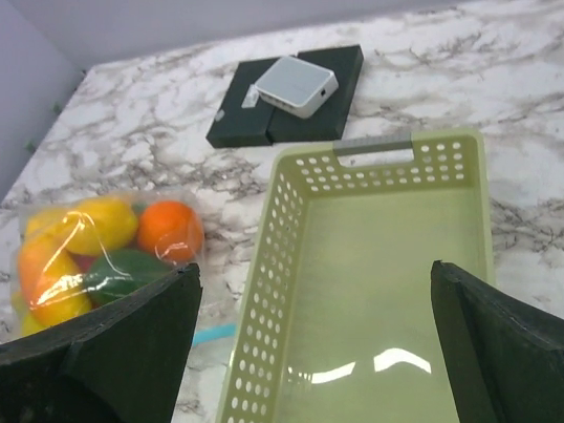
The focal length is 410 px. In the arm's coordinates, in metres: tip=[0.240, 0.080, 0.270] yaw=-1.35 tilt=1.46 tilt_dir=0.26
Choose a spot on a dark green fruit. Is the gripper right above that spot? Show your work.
Dark green fruit: at (118, 273)
Spot straight below the gripper: (420, 397)
Error right in the image ~ -0.280 m
Error up in the image ~ 0.119 m
Image right, in the arm's axes = (cos(yaw), sin(yaw)) = (cos(-1.35), sin(-1.35)) = (0.219, -0.976)
Image up, in the arm's axes = (-sin(yaw), cos(yaw)) = (0.976, 0.219)
Move = error right * image right + error up * image up = -0.280 * (0.219, -0.976) + 0.119 * (0.976, 0.219) = (0.055, 0.299) m
Target = tip + move = (0.240, 0.080) + (0.055, 0.299) = (0.295, 0.379) m
Distance to move = sqrt(0.055**2 + 0.299**2) = 0.304 m
Lined up (within 0.02 m)? 0.304 >= 0.02, so no
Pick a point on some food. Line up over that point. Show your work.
Food: at (170, 232)
Spot straight below the gripper: (420, 397)
Error right in the image ~ -0.249 m
Error up in the image ~ 0.176 m
Image right, in the arm's axes = (cos(yaw), sin(yaw)) = (cos(-1.35), sin(-1.35)) = (0.219, -0.976)
Image up, in the arm's axes = (-sin(yaw), cos(yaw)) = (0.976, 0.219)
Move = error right * image right + error up * image up = -0.249 * (0.219, -0.976) + 0.176 * (0.976, 0.219) = (0.117, 0.282) m
Target = tip + move = (0.240, 0.080) + (0.117, 0.282) = (0.357, 0.362) m
Distance to move = sqrt(0.117**2 + 0.282**2) = 0.305 m
Already lined up (within 0.02 m)? 0.305 >= 0.02, so no
